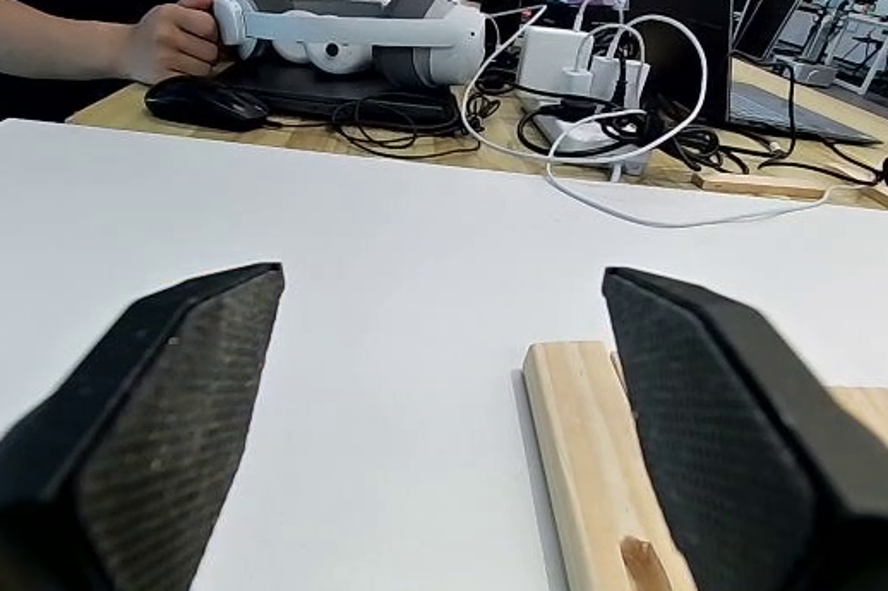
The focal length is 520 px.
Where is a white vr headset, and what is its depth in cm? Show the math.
Position in the image: (422, 38)
Edges: (223, 41), (483, 29)
Size in pixels = √((483 - 223)² + (41 - 29)²) = 260 px
Real size ≈ 28.2 cm
Distance = focal length · real size / size in pixels = 520 · 28.2 / 260 = 56.4 cm
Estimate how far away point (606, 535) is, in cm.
16.8
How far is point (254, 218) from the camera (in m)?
0.356
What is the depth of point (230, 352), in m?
0.077
